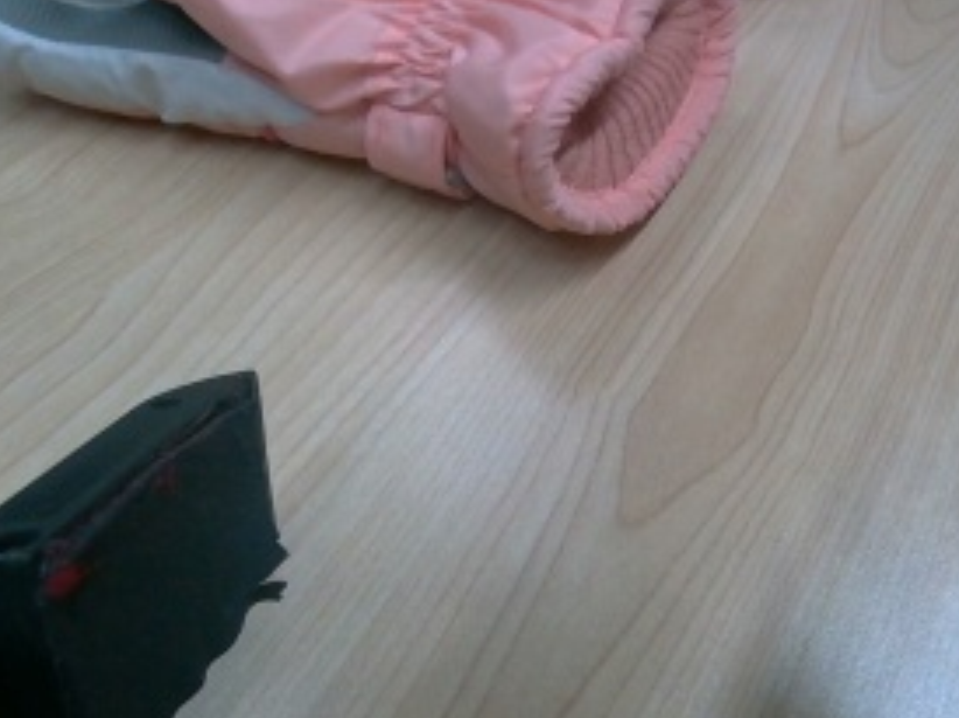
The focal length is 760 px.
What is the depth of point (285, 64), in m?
0.170
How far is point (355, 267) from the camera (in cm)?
17.9
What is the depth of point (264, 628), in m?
0.127
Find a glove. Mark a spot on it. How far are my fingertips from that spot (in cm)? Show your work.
Where the fingertips would meet: at (621, 433), depth: about 11.4 cm
Glove: at (516, 78), depth: about 14.7 cm
Forward = object depth - fingertip depth = 14.7 - 11.4 = 3.3 cm
Right of the fingertips: about -1.7 cm
Down from the fingertips: about -6.6 cm
Straight-line distance = sqrt(forward^2 + right^2 + down^2) = sqrt(3.3^2 + (-1.7)^2 + (-6.6)^2) = 7.6 cm
